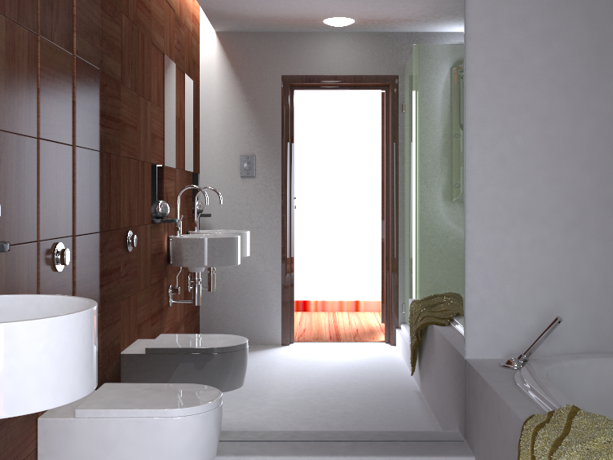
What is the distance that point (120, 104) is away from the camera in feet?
9.31

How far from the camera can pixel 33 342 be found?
1308 millimetres

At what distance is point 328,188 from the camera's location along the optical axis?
9.32 ft

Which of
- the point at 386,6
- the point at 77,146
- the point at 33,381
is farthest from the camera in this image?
the point at 386,6

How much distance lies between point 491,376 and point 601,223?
2.61 ft

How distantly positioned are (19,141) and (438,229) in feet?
5.14

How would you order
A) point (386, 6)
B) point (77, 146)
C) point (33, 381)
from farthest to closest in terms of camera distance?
point (386, 6)
point (77, 146)
point (33, 381)

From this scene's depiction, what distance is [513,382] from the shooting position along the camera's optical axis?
2.50 meters

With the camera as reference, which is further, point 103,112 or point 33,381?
point 103,112

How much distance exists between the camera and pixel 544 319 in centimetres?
287

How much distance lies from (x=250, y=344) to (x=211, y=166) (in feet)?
2.35

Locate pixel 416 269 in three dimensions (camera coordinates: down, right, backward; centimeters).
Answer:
(16, 43, -285)

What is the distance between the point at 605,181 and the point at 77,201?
2.02 metres

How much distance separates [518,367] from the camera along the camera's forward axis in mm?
2697

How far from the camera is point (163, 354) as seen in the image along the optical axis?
9.44ft

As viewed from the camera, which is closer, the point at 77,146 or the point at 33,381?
the point at 33,381

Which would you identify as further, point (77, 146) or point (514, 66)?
point (514, 66)

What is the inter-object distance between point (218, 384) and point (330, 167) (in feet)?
3.15

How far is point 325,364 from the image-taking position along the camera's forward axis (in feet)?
9.42

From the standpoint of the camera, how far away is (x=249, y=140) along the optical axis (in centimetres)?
284

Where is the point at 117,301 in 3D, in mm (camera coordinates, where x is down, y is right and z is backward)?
(280, -742, -2869)

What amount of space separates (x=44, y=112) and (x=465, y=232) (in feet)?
5.31

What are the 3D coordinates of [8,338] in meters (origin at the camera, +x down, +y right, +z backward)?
(0.19, -0.52, -1.28)
